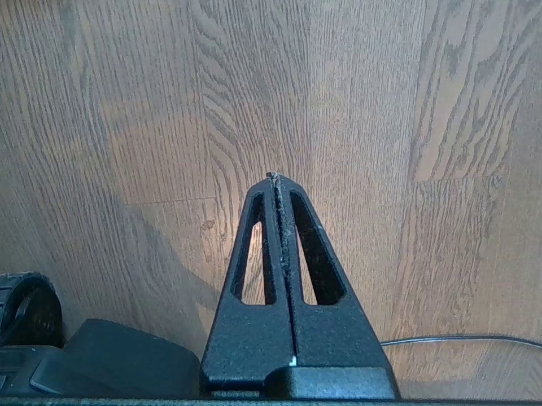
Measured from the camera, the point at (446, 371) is 61.6 centimetres away.
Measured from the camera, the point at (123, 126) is 42.9 centimetres away.
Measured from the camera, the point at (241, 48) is 40.3 centimetres away.
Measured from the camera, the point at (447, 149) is 46.3 centimetres away.
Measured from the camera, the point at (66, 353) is 35.4 centimetres away.
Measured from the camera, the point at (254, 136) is 44.3 centimetres away.
